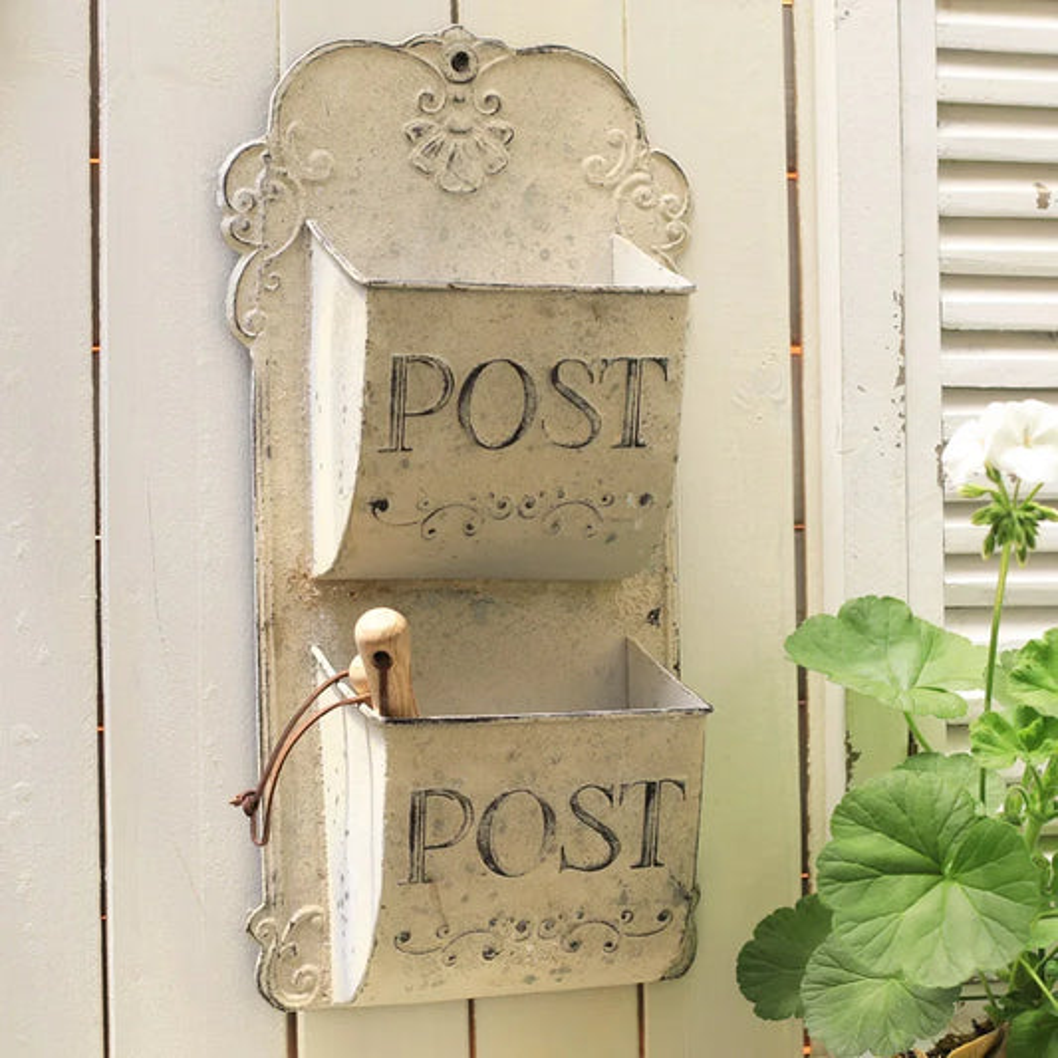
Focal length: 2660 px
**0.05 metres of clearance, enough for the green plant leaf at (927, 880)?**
no

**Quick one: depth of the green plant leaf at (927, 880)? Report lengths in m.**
1.24 metres

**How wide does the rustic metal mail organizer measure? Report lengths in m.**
0.20 metres

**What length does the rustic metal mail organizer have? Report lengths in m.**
0.48 metres

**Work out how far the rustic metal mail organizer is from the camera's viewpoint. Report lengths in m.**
1.29 metres

